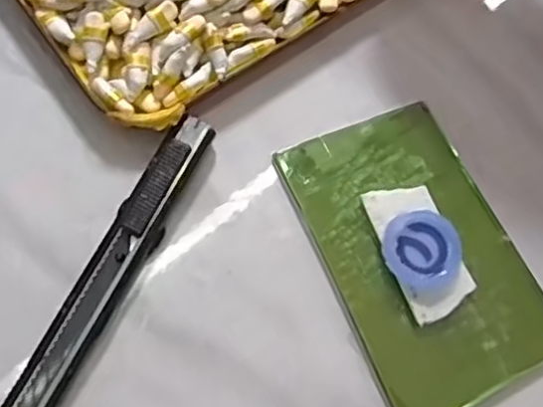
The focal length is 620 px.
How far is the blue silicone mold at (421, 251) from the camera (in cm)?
21.8
